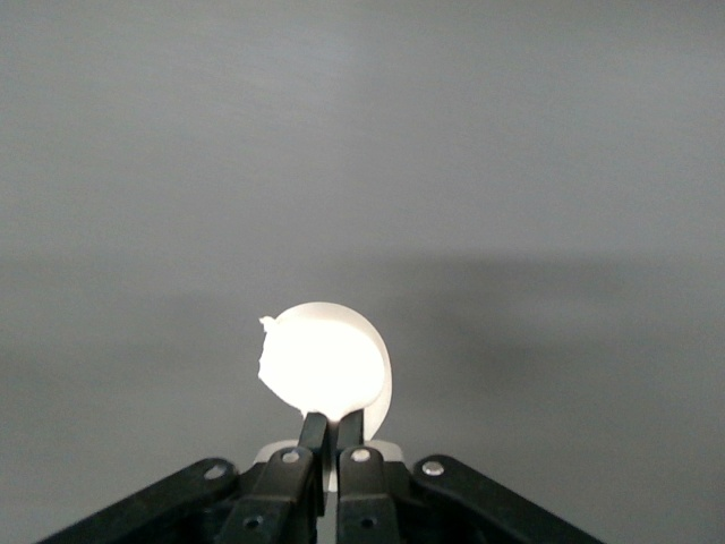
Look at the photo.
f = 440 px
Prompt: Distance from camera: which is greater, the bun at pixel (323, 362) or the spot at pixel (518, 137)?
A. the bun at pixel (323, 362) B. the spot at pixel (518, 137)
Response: B

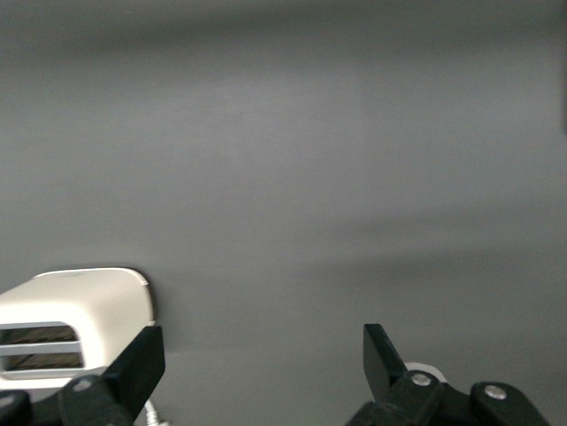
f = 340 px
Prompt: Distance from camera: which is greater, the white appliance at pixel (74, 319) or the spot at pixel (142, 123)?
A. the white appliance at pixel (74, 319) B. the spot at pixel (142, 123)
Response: B

